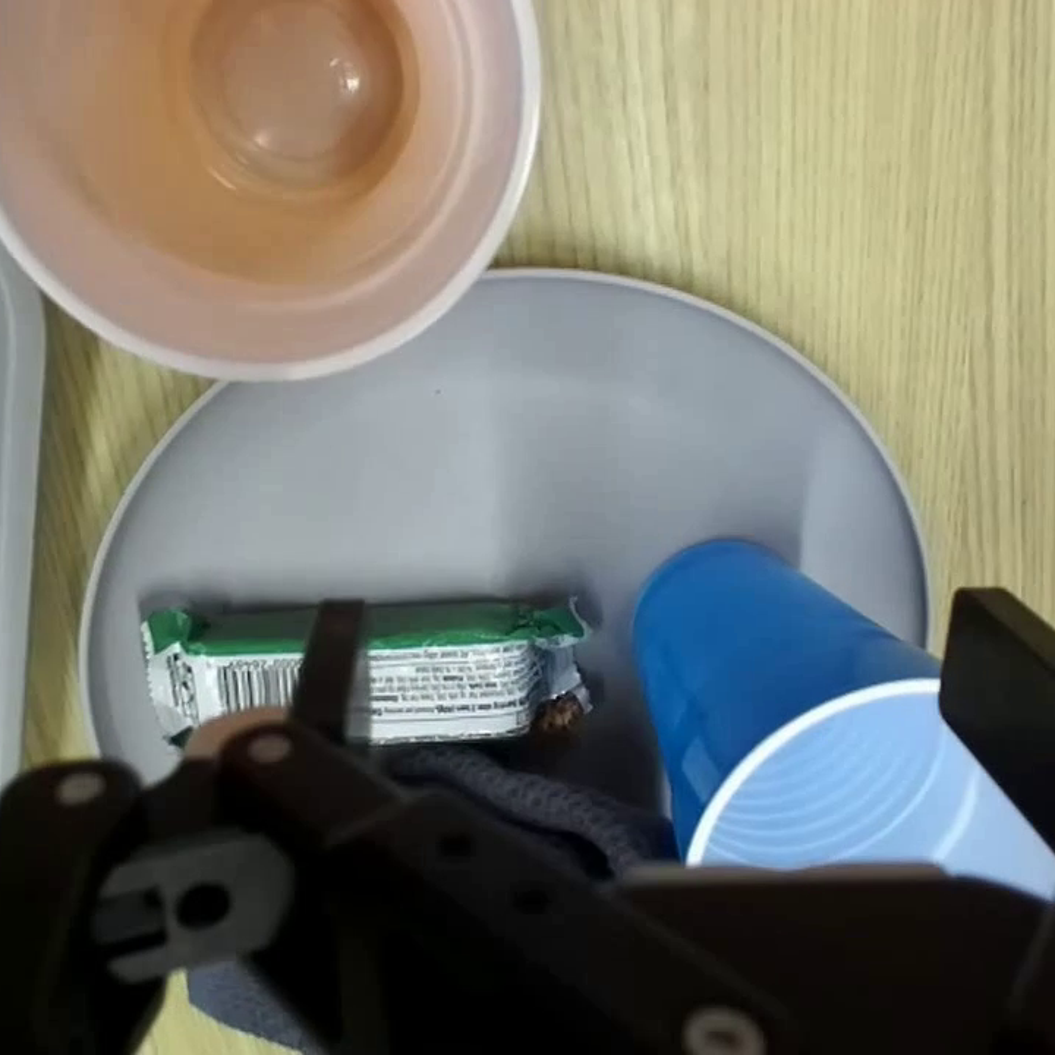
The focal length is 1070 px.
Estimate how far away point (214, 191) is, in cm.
26.2
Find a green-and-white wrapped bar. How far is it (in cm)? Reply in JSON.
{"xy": [449, 682], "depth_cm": 31.7}
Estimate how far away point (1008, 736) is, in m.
0.140
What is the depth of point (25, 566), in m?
0.307
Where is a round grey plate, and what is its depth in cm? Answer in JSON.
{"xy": [534, 441], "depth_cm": 31.8}
